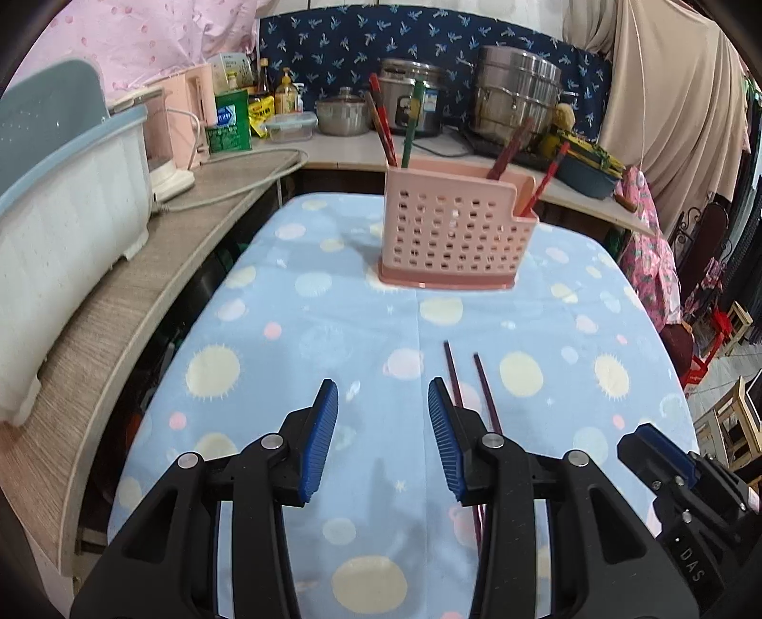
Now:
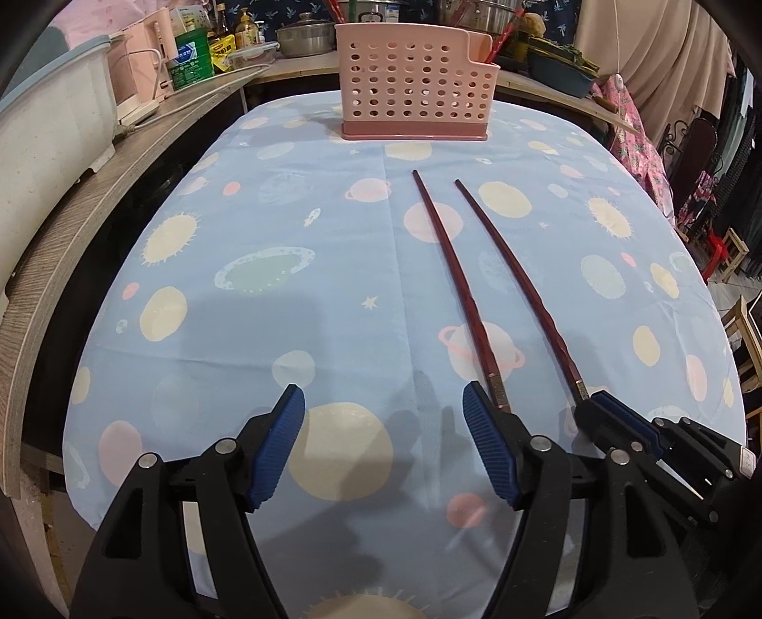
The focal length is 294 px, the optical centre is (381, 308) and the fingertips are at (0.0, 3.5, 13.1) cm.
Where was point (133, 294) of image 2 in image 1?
[181, 426]
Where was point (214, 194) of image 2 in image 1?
[254, 331]
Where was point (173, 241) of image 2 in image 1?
[217, 378]
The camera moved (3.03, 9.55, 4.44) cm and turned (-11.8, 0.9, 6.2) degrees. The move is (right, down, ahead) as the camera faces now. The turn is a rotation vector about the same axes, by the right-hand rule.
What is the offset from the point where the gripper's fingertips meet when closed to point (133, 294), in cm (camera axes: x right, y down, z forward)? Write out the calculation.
Same point in image 1: (181, 426)
Lens distortion: too large to triangulate
Depth ~ 18.2 cm
Right of the camera ~ -21.1 cm
Down from the camera ~ -1.2 cm
From the fingertips = (right, down, depth) - fingertips = (-21.1, -1.2, 18.2) - (0.0, 3.5, 13.1) = (-21.1, -4.7, 5.1) cm
Between the fingers? no
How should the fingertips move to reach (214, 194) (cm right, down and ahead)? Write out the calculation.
Same point in image 1: (254, 331)
Lens distortion: too large to triangulate
Depth ~ 24.8 cm
Right of the camera ~ -17.2 cm
Down from the camera ~ -11.6 cm
From the fingertips = (right, down, depth) - fingertips = (-17.2, -11.6, 24.8) - (0.0, 3.5, 13.1) = (-17.2, -15.1, 11.7) cm
Between the fingers? no
